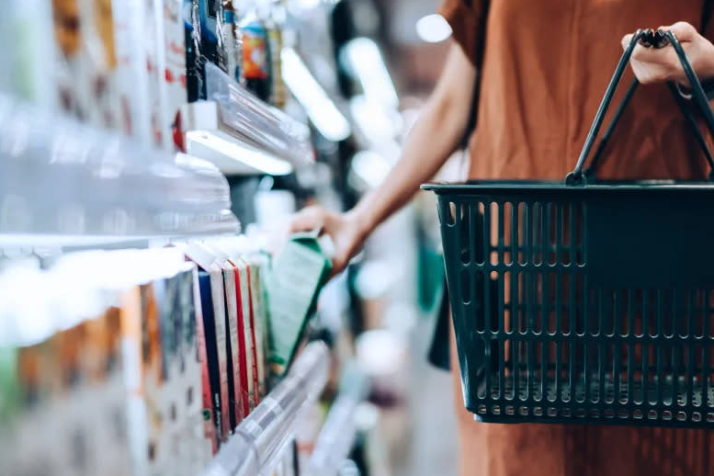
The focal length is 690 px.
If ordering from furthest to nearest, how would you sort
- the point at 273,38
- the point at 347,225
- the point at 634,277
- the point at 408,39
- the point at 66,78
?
1. the point at 408,39
2. the point at 273,38
3. the point at 347,225
4. the point at 634,277
5. the point at 66,78

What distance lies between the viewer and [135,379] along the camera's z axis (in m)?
0.76

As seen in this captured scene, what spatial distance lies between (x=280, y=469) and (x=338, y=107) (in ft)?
6.23

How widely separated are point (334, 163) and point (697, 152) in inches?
90.5

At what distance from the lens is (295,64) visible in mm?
2151

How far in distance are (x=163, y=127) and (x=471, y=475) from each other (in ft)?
2.70

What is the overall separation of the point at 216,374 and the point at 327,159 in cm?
222

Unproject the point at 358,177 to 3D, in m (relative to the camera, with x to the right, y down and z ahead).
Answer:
(0.01, -0.36, 4.10)

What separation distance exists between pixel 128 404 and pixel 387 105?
625cm

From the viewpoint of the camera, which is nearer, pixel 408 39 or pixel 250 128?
pixel 250 128

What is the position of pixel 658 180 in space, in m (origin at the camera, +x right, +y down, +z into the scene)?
(0.46, -0.09, 1.04)

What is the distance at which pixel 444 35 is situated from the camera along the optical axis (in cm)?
702

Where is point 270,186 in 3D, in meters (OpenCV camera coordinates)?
(-0.26, -0.16, 2.09)

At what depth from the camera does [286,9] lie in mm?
2167

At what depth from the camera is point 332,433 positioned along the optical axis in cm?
248

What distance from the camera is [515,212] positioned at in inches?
31.0

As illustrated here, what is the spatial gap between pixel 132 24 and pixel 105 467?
531 millimetres

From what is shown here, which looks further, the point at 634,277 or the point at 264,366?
the point at 264,366

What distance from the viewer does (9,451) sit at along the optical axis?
511mm

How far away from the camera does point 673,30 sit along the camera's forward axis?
89 cm

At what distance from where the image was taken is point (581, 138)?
114 centimetres

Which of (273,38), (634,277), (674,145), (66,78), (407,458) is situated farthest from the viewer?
(407,458)

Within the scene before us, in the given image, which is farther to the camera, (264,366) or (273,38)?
(273,38)
